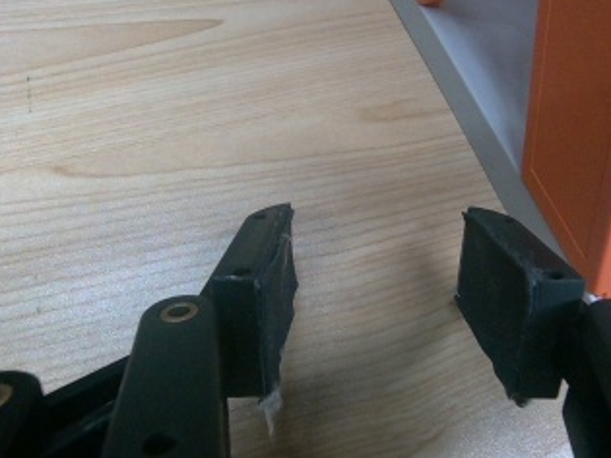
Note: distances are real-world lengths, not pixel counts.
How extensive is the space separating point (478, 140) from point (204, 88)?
88mm

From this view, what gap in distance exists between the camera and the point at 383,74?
142 millimetres

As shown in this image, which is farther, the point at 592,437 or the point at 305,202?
the point at 305,202

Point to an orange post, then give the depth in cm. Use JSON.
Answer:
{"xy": [608, 121], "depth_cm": 7.9}

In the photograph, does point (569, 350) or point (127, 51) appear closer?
point (569, 350)

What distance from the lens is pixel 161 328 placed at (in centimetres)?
6.6

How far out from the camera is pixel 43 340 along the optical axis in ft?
0.334

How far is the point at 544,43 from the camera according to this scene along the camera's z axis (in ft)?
0.300

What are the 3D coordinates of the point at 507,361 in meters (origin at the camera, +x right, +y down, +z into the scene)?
(0.037, 0.024, 0.074)

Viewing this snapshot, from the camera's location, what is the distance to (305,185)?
0.122 metres

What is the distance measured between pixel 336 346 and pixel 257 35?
0.360ft

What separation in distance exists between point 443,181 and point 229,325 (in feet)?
0.264

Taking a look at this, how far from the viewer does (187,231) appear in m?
0.115

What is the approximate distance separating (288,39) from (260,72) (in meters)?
0.018

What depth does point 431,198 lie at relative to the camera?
0.395 ft

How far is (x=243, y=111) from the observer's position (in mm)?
133

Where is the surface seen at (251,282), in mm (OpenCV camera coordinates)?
(-9, 9, 70)

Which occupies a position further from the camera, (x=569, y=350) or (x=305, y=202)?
(x=305, y=202)
